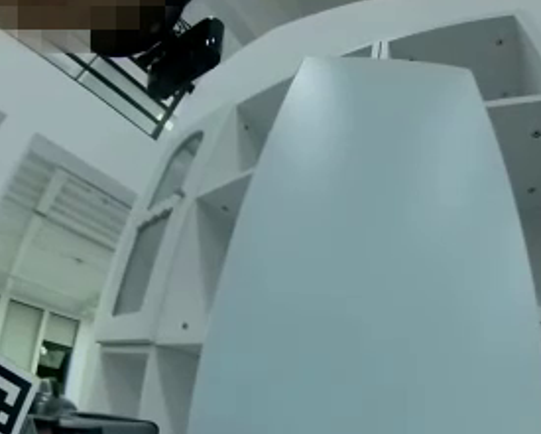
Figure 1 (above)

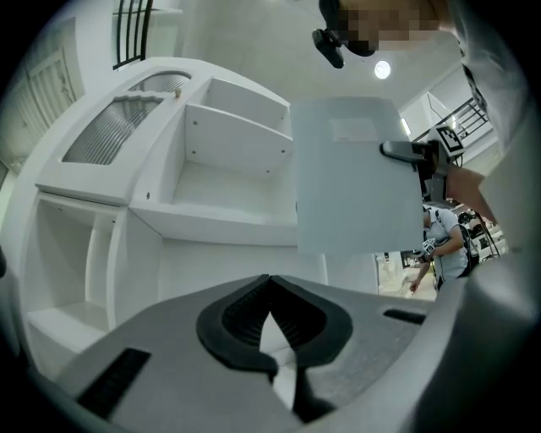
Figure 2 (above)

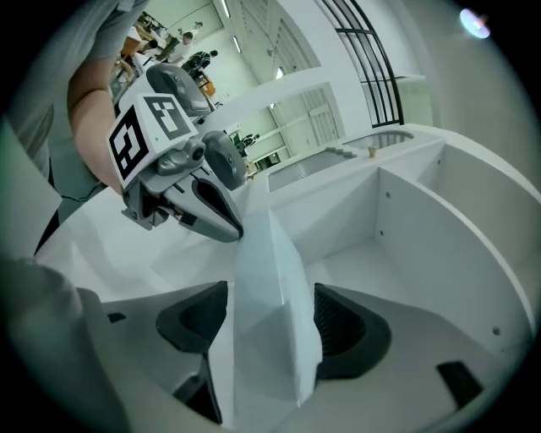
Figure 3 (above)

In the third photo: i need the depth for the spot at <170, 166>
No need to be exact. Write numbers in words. ten centimetres
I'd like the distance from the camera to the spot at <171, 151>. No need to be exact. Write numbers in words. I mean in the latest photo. ten centimetres
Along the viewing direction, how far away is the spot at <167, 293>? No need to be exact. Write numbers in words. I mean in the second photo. twenty-eight centimetres
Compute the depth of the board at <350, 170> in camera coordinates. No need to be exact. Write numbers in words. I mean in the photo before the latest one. nineteen centimetres
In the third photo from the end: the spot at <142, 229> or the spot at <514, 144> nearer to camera the spot at <514, 144>
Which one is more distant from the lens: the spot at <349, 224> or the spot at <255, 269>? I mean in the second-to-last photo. the spot at <255, 269>
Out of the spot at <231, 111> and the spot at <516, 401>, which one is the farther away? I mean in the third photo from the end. the spot at <231, 111>
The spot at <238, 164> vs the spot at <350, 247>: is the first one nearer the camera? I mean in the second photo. no
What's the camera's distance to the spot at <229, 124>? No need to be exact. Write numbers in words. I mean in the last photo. one hundred twenty-four centimetres
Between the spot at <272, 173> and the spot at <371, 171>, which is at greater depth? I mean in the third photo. the spot at <272, 173>
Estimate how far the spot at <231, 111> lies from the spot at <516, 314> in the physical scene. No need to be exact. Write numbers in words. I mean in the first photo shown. eighty-six centimetres
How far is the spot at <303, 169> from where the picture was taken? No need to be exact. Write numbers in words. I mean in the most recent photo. thirty-five centimetres
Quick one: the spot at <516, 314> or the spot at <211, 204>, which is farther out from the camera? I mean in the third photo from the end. the spot at <211, 204>
